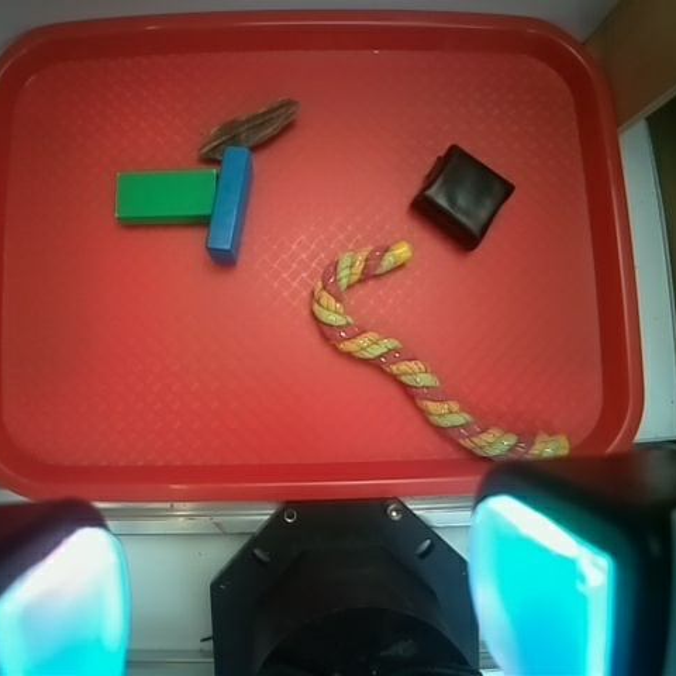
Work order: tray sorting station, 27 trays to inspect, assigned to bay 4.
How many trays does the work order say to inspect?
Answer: The work order says to inspect 27 trays.
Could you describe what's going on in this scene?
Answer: A red tray holds a few scattered items: a green block, a blue block, a dark squarish object, a brown dried-looking piece and a twisted colourful strand. Black gripper hardware shows at the bottom of the view, with bright cyan-lit areas on either side.
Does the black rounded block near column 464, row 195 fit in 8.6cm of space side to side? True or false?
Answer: True
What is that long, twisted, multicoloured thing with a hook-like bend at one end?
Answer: It looks like a piece of twisted rope or cord.
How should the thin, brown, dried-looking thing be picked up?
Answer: Gently, with a light pinch.
